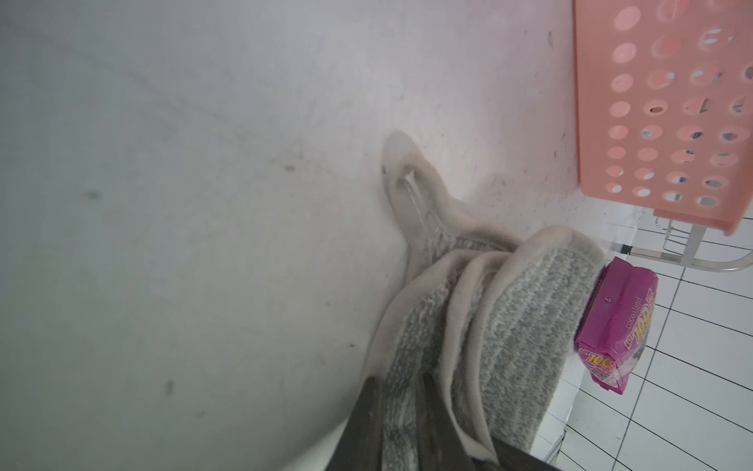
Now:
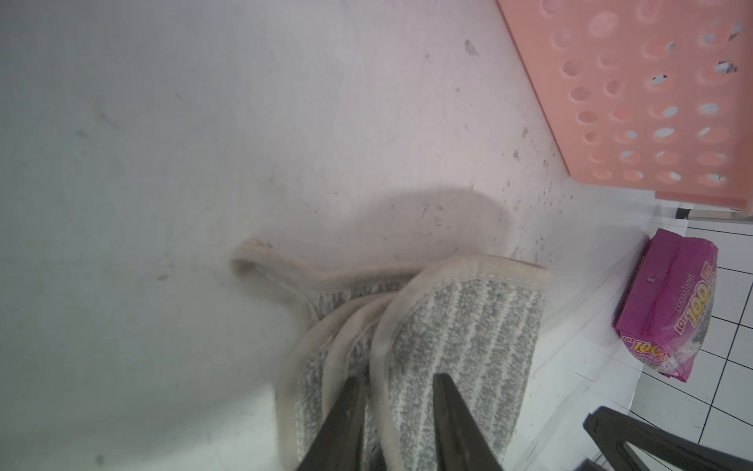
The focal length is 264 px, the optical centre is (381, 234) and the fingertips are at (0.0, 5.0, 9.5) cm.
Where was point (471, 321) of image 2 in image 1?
[551, 288]
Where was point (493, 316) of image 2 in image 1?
[566, 287]
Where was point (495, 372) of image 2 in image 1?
[551, 344]
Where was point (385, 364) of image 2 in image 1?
[488, 315]
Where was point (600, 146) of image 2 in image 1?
[621, 161]
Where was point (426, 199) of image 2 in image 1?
[497, 170]
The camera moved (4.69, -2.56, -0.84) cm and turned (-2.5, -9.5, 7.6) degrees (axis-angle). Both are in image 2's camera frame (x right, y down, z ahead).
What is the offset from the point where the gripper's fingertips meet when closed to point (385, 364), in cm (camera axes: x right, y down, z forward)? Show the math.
In image 1: (488, 315)
Lens distortion: small
Corrected for the turn = (488, 315) rotated by (2.5, 9.5, -7.6) degrees = (552, 290)
Shift in x = 552 - 385 = 167 px
Pixels from centre = 552 - 381 = 171 px
Depth = (focal length · move right - pixels from centre · move ahead) / shift = (264 · 4.69 - 171 · (-0.84)) / 167 = (1238.16 - (-143.64)) / 167 = 1381.8 / 167 = 8.3 cm
Right of the camera ≈ 0.1 cm
Down from the camera ≈ 3.8 cm
Offset = (right, down, depth) - fingertips = (0.1, 3.8, 8.3) - (0.0, 5.0, 9.5) = (0.1, -1.2, -1.2) cm
If I closed now, would that point be between the fingertips? maybe
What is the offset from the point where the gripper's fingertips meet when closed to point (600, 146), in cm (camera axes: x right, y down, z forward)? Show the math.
In image 1: (621, 161)
Lens distortion: small
Corrected for the turn = (621, 161) rotated by (2.5, 9.5, -7.6) degrees = (705, 92)
Shift in x = 705 - 600 = 105 px
Pixels from centre = 705 - 381 = 324 px
Depth = (focal length · move right - pixels from centre · move ahead) / shift = (264 · 4.69 - 324 · (-0.84)) / 105 = (1238.16 - (-272.16)) / 105 = 1510.32 / 105 = 14.4 cm
Right of the camera ≈ 12.0 cm
Down from the camera ≈ -4.5 cm
Offset = (right, down, depth) - fingertips = (12.0, -4.5, 14.4) - (0.0, 5.0, 9.5) = (12.0, -9.5, 4.9) cm
If I closed now, would that point be between the fingertips? no
